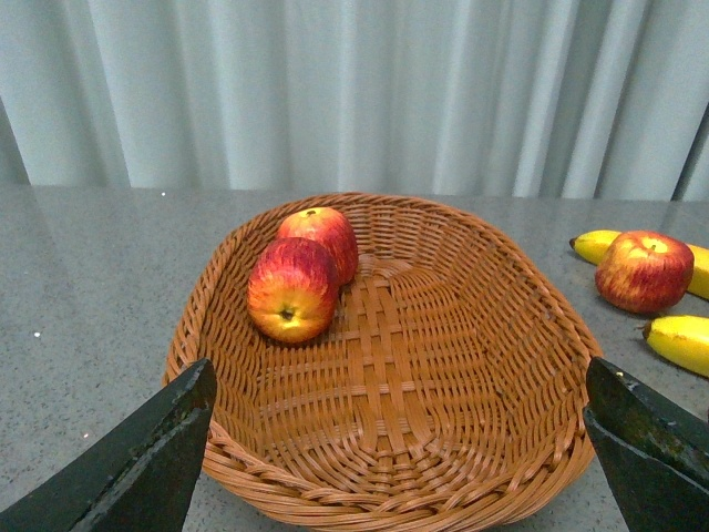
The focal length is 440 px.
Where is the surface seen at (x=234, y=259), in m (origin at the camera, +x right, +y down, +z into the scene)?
(-0.095, -0.010, 0.349)

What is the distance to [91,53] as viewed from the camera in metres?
0.59

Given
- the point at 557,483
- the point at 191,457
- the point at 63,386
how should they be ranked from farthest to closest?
the point at 63,386 → the point at 557,483 → the point at 191,457

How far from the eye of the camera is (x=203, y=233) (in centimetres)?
52.2

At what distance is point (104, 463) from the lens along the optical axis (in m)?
0.07

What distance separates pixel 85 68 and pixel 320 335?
0.55m

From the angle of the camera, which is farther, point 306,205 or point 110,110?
point 110,110

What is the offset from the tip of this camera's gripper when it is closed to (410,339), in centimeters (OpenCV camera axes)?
(3.4, 2.9, 23.2)

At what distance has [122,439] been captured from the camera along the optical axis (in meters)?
0.07

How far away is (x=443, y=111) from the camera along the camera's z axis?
60.0 cm

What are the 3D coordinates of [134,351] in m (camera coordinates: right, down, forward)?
(-0.167, 0.060, 0.334)

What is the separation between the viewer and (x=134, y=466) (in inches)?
2.68

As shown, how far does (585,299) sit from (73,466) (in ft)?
1.41

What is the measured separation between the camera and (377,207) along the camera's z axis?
44.0cm

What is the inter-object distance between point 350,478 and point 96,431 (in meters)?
0.16

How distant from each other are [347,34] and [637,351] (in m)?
0.47

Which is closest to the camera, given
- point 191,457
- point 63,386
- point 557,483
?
point 191,457

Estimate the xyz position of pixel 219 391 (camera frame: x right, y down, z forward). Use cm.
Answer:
(-7.5, 6.6, 24.6)

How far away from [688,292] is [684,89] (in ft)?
1.03

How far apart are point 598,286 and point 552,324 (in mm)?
175

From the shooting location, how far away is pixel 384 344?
33.0cm

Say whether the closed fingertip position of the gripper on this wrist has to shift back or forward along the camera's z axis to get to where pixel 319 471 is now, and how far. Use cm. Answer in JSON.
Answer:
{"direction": "forward", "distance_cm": 13.2}

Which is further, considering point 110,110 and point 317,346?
point 110,110

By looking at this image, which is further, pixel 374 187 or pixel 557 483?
pixel 374 187

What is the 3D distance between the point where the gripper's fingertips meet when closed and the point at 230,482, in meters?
0.10

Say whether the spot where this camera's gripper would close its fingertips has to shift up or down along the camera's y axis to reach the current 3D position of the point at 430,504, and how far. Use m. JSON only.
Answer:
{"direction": "down", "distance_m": 0.065}

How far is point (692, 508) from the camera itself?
71 millimetres
